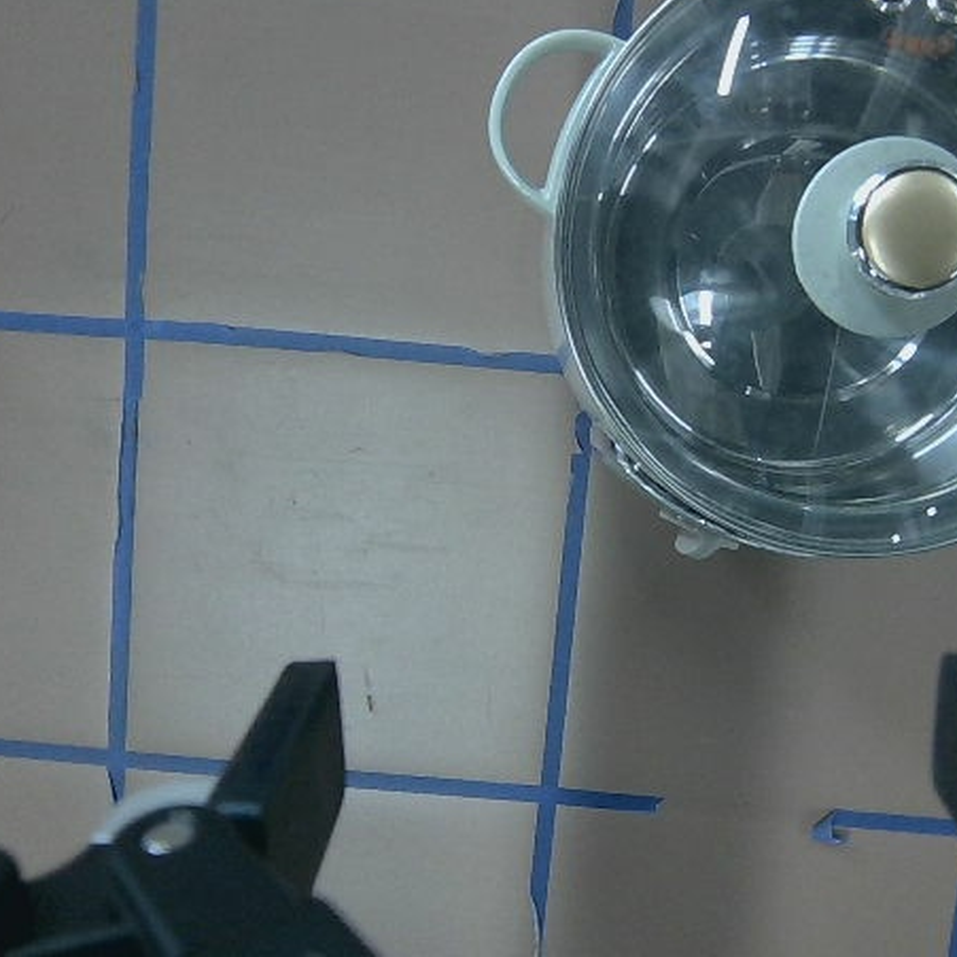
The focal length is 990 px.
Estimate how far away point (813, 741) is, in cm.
54.1
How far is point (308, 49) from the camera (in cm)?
49.7
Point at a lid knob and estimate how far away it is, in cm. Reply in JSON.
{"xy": [921, 219], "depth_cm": 31.7}
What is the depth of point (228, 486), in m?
0.524
